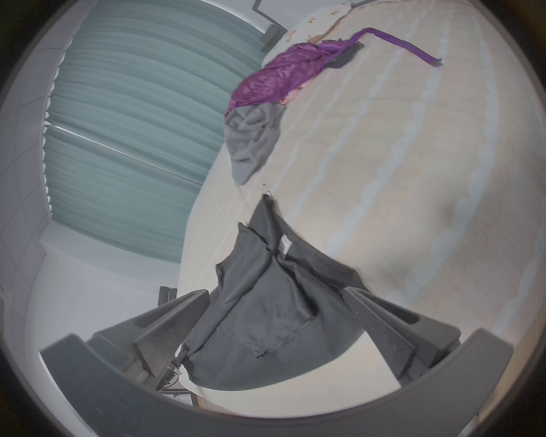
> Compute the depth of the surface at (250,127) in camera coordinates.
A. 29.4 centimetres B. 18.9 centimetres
A
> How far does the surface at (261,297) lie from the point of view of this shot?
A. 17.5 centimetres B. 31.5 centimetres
A
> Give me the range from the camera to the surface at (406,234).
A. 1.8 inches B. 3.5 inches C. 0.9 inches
B
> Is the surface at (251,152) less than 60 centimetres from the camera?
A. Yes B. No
A
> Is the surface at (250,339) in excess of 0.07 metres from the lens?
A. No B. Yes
B
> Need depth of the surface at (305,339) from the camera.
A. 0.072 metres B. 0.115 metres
B
